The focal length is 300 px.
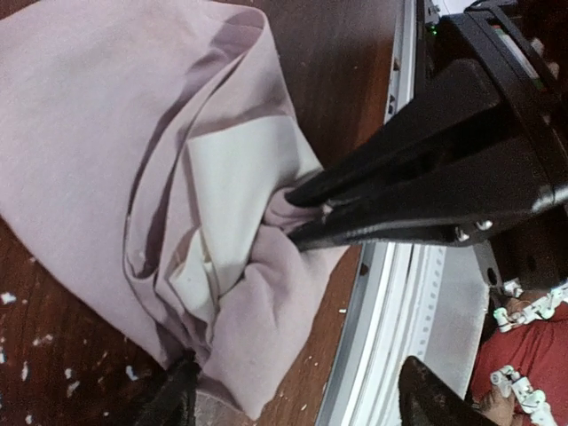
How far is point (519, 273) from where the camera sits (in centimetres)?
9.3

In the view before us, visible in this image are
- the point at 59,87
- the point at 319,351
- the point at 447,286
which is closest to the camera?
the point at 59,87

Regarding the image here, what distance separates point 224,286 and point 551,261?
10.8 centimetres

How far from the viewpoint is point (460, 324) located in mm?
370

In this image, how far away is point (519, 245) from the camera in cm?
8.9

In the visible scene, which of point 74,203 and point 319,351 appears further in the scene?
point 319,351

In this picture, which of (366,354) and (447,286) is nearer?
(366,354)

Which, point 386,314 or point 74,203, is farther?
point 386,314

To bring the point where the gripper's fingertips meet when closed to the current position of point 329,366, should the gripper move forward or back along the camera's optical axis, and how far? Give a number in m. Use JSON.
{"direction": "forward", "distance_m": 0.061}

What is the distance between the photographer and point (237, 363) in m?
0.08

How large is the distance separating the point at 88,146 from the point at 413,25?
0.31m

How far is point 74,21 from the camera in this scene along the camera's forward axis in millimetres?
61

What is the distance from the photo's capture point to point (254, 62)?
9.6cm

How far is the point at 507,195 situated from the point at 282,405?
13.2 centimetres

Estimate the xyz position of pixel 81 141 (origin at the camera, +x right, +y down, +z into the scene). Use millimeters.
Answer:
(-61, -23, 69)

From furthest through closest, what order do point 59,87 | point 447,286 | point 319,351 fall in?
point 447,286
point 319,351
point 59,87

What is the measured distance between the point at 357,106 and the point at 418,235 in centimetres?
9.5

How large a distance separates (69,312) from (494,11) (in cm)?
16.9

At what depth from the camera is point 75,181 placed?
6.9cm

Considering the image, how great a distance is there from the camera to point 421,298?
23.9 centimetres

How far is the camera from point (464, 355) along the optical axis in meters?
0.43

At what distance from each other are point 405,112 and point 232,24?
0.08 m

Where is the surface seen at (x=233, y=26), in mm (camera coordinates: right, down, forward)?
(-24, -78, 101)

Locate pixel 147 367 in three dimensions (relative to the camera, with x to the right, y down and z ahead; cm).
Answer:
(-4.9, 4.9, 8.4)

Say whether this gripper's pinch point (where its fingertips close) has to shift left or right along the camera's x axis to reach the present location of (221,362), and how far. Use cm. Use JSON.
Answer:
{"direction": "left", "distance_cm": 2.1}

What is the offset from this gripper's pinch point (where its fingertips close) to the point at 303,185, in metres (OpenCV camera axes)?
(0.003, -0.064, 0.002)

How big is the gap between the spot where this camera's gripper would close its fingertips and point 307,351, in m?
0.05
